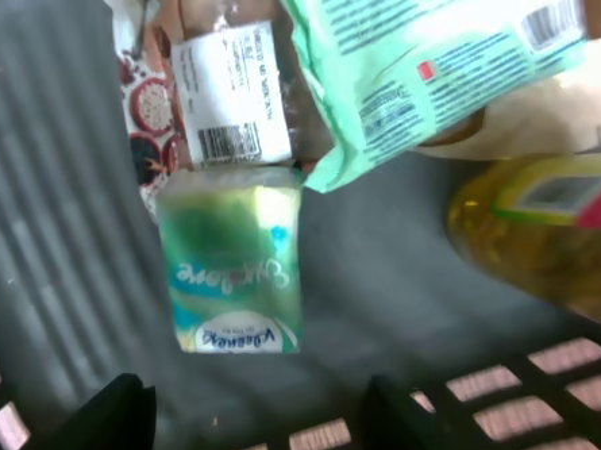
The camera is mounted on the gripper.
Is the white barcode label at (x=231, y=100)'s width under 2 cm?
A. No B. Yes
A
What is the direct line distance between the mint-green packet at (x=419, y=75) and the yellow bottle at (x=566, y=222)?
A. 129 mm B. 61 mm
B
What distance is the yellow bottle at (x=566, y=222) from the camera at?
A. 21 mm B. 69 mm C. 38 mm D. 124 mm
D
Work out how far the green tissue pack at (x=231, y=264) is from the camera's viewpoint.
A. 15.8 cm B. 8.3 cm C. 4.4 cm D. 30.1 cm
A
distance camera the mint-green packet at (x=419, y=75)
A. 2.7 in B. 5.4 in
B
